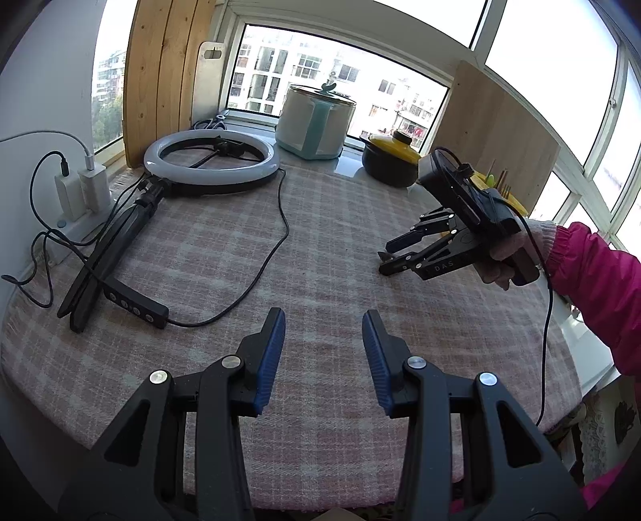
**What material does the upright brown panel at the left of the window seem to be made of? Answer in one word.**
Wood

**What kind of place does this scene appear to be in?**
It is an indoor spot beside large windows that look out on pale multi-storey buildings.

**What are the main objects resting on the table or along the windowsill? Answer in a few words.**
Ring light, folded black tripod stand, white lidded pot, black pot with yellow lid, black cables

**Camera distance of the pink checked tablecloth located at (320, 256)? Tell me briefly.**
Around 30.6 cm.

